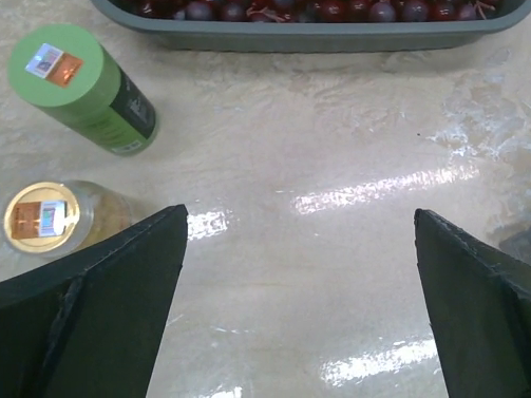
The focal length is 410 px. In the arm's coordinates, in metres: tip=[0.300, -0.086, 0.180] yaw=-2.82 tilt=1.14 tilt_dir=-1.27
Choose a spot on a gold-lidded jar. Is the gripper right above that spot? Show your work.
Gold-lidded jar: pixel (54, 219)
Where the gripper would land: (297, 246)
Gap right in the image ≈ -0.124 m
Gap up in the image ≈ 0.007 m
Image right, in the arm's axes = (cos(yaw), sin(yaw)) = (cos(-2.82), sin(-2.82)) = (-0.949, -0.316)
Image up, in the arm's axes = (-sin(yaw), cos(yaw)) = (0.316, -0.949)
Move = gap right × image right + gap up × image up = -0.124 × (-0.949, -0.316) + 0.007 × (0.316, -0.949) = (0.120, 0.033) m
New position = tip + move = (0.300, -0.086) + (0.120, 0.033) = (0.420, -0.053) m
Length of the move = √(0.120² + 0.033²) = 0.124 m
Lined up (within 0.02 m)? 0.124 ≥ 0.02, so no
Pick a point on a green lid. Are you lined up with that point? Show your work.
Green lid: pixel (73, 92)
Where the gripper would land: (297, 246)
Gap right in the image ≈ -0.120 m
Gap up in the image ≈ 0.071 m
Image right, in the arm's axes = (cos(yaw), sin(yaw)) = (cos(-2.82), sin(-2.82)) = (-0.949, -0.316)
Image up, in the arm's axes = (-sin(yaw), cos(yaw)) = (0.316, -0.949)
Move = gap right × image right + gap up × image up = -0.120 × (-0.949, -0.316) + 0.071 × (0.316, -0.949) = (0.136, -0.029) m
New position = tip + move = (0.300, -0.086) + (0.136, -0.029) = (0.436, -0.115) m
Length of the move = √(0.136² + (-0.029)²) = 0.139 m
Lined up (within 0.02 m)? 0.139 ≥ 0.02, so no
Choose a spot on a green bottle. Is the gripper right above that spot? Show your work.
Green bottle: pixel (60, 70)
Where the gripper would land: (297, 246)
Gap right in the image ≈ -0.127 m
Gap up in the image ≈ 0.083 m
Image right, in the arm's axes = (cos(yaw), sin(yaw)) = (cos(-2.82), sin(-2.82)) = (-0.949, -0.316)
Image up, in the arm's axes = (-sin(yaw), cos(yaw)) = (0.316, -0.949)
Move = gap right × image right + gap up × image up = -0.127 × (-0.949, -0.316) + 0.083 × (0.316, -0.949) = (0.147, -0.039) m
New position = tip + move = (0.300, -0.086) + (0.147, -0.039) = (0.447, -0.125) m
Length of the move = √(0.147² + (-0.039)²) = 0.152 m
Lined up (within 0.02 m)? 0.152 ≥ 0.02, so no
